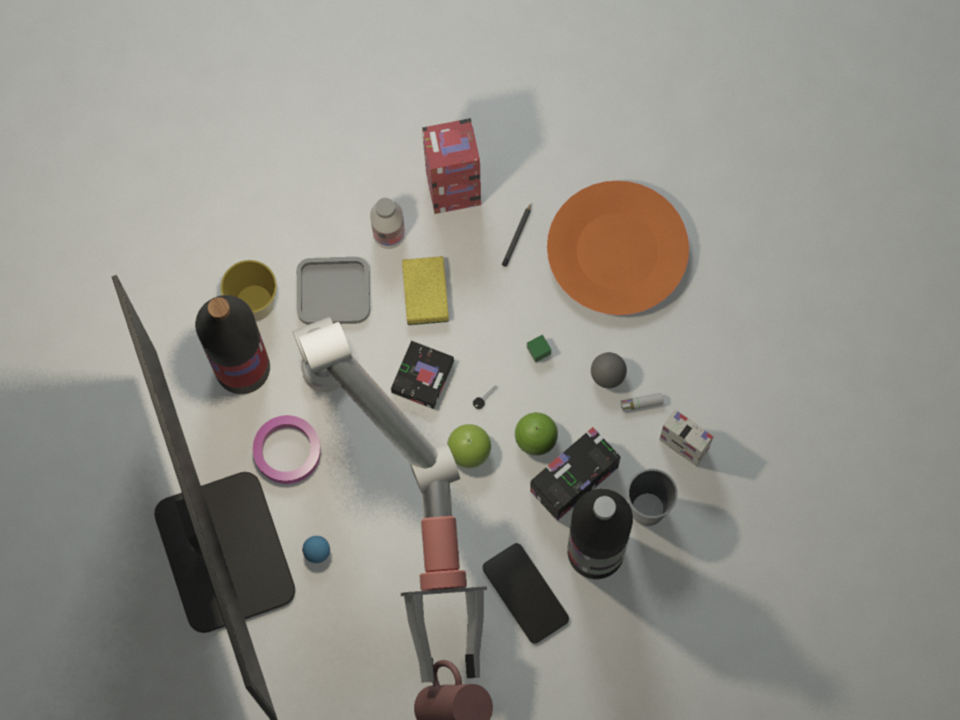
- If I'm looking through this camera, how far away is the mug at pixel (453, 699), in feet? No need to be exact. Answer in JSON.
- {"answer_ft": 10}
- Tell me the distance from the viewpoint to the phone at pixel (525, 593). I need it in feet. No need to be exact. Answer in JSON.
- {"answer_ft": 11}
- depth from camera for the spot at (42, 706)
I need it in feet. No need to be exact. Answer in JSON.
- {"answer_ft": 11}
- How far away does the bottle at pixel (387, 223) sit from the point where this was shot, in feet? No need to be exact. Answer in JSON.
- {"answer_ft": 11}
- Tell me how far into the scene the spot at (717, 529) sits, measured from the camera. I need it in feet. No need to be exact. Answer in JSON.
- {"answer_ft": 11}
- I'd like the distance from the camera to the spot at (624, 661). I need it in feet. No need to be exact. Answer in JSON.
- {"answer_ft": 11}
- distance camera the spot at (117, 287)
I need it in feet. No need to be exact. Answer in JSON.
- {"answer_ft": 10}
- From the camera, how far is the spot at (289, 578), in feet? No need to be exact. Answer in JSON.
- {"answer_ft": 11}
